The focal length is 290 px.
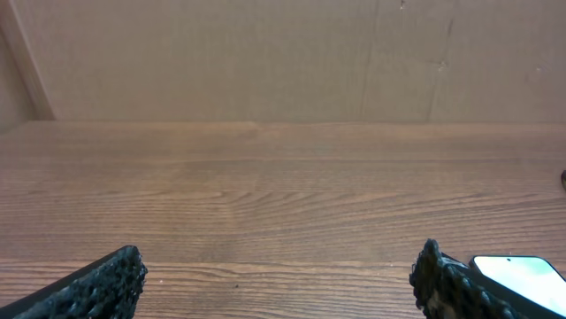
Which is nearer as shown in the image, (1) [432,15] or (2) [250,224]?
(2) [250,224]

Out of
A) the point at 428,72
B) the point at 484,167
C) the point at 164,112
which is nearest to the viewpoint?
the point at 484,167

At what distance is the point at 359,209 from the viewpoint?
1.220 feet

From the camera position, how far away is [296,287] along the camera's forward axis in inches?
10.80

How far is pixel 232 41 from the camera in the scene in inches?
21.77

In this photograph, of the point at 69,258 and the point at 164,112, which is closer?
the point at 69,258

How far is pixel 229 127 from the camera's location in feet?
1.952

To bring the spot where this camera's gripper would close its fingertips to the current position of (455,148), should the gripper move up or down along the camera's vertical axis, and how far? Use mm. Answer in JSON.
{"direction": "up", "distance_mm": 54}

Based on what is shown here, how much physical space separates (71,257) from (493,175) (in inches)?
22.71

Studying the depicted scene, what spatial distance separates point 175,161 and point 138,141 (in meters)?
0.124

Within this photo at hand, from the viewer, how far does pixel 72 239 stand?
32.8 centimetres

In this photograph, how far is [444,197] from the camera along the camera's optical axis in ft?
1.294

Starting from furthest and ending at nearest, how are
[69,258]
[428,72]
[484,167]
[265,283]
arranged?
[428,72] → [484,167] → [69,258] → [265,283]

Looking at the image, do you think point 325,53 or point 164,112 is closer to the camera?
point 325,53

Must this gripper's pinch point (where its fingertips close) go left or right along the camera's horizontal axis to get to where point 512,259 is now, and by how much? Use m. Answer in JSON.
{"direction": "right", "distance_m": 0.236}

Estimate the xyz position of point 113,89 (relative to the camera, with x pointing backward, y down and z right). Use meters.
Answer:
(-0.605, -0.148, -0.361)

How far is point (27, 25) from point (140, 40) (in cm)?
21.3

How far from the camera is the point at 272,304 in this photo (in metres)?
0.259

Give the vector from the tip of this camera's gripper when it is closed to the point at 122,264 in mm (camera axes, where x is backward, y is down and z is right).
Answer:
(12, -3, -46)

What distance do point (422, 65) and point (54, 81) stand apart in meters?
0.761

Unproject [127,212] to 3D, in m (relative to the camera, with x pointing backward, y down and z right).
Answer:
(-0.369, 0.067, -0.201)

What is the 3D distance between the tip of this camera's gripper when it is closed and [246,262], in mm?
220

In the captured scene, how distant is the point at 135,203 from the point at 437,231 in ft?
1.261

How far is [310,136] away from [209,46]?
10.39 inches

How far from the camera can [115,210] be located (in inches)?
14.65

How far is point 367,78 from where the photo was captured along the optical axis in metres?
0.582

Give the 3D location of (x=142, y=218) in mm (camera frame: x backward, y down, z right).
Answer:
(-358, 73, -177)
